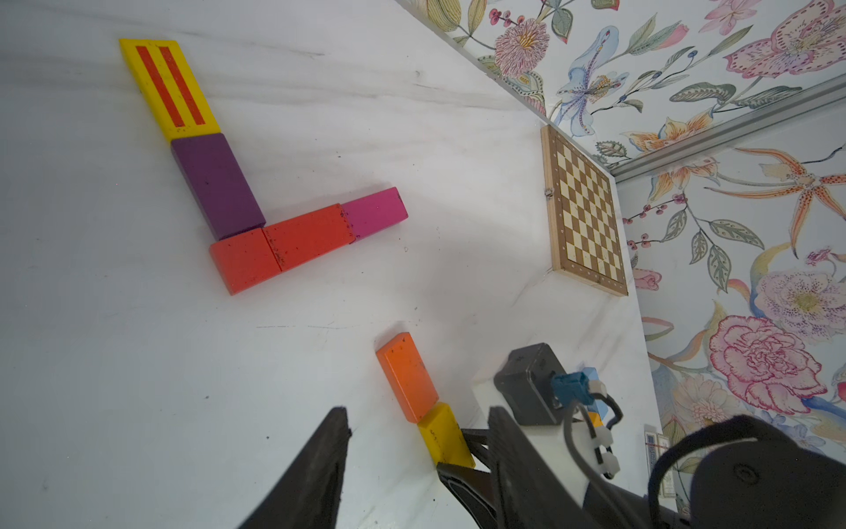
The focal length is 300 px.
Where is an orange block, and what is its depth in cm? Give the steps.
Position in the image: (401, 360)
Edges: (391, 340), (425, 414)
Span in pixels = √((425 - 391)² + (414 - 340)²) = 81 px
True span ≈ 6.3 cm
Depth = focal length × true span / span in pixels = 300 × 6.3 / 81 = 23.3 cm
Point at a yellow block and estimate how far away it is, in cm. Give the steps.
Position in the image: (157, 63)
Edges: (145, 98), (192, 74)
Span in pixels = √((192 - 145)² + (98 - 74)²) = 53 px
True span ≈ 3.0 cm
Depth = focal length × true span / span in pixels = 300 × 3.0 / 53 = 17.0 cm
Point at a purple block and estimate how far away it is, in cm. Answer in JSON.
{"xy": [204, 155], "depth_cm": 18.0}
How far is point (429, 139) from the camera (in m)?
0.330
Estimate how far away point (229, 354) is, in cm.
17.9
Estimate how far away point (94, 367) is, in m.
0.145
